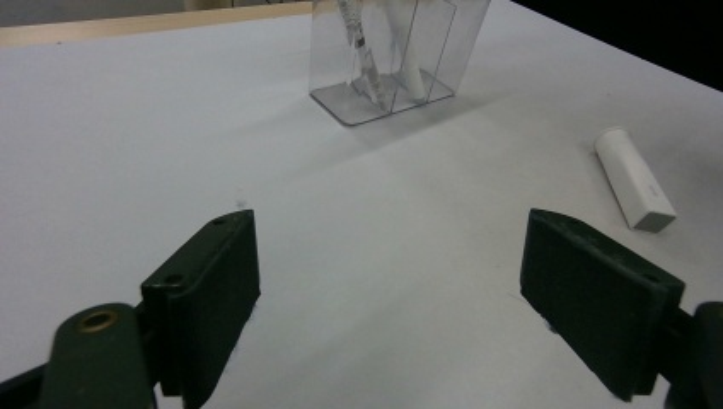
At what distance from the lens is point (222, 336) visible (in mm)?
74

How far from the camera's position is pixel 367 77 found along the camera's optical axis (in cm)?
25.6

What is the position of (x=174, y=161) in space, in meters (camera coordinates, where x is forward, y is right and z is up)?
(0.230, -0.116, 0.027)

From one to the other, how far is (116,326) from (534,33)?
1.890 feet

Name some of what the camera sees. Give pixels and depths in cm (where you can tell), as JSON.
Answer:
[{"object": "clear plastic holder", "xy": [393, 58]}, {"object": "capped white marker", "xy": [636, 179], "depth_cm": 24.8}]

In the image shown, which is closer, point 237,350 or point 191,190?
point 237,350

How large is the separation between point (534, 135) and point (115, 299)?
312 millimetres

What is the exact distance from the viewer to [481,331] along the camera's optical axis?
7.01 inches

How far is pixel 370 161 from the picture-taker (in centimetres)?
25.7

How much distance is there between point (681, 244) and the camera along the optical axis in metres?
0.24

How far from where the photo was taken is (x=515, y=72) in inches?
15.65

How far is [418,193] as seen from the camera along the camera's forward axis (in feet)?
0.79

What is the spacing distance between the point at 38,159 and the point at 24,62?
12.7 cm

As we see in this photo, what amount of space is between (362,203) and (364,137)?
70 mm

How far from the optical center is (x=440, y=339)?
0.17m

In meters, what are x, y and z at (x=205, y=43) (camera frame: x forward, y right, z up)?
(0.347, -0.147, 0.152)

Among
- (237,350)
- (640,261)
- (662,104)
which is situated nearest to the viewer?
(640,261)

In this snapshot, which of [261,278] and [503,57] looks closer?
[261,278]
